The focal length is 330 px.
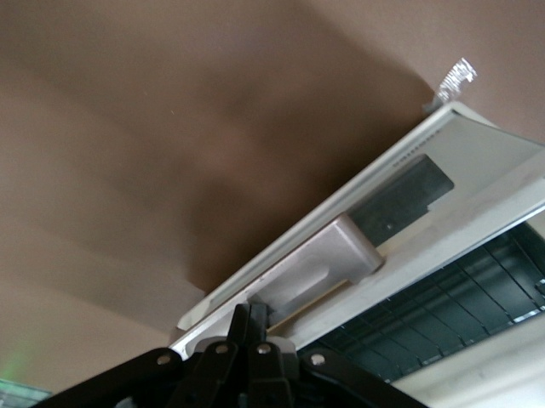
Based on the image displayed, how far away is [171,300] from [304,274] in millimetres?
244

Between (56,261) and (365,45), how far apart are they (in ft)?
1.222

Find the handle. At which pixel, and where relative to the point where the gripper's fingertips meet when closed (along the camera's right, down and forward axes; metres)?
[319,263], offset (0.039, -0.013, 0.070)

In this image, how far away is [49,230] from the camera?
32.8cm

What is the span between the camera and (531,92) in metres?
0.279

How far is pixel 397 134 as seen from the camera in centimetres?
29.3

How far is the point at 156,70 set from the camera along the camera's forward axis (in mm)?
245

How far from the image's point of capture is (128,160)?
0.288 metres

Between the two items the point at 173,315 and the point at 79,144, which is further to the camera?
the point at 173,315

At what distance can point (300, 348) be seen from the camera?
0.269 m

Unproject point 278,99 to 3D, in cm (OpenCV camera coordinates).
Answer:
(0.1, -8.6, 26.5)

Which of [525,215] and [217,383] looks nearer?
[217,383]

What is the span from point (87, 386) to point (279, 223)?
0.265 m

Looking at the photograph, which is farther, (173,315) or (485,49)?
(173,315)

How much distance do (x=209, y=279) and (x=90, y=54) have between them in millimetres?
257

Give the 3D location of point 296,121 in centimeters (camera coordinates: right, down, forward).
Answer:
(1.7, -7.1, 27.8)

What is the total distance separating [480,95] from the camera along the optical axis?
0.910 feet

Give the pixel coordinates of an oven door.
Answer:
(399, 229)

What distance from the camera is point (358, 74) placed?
25.9 cm
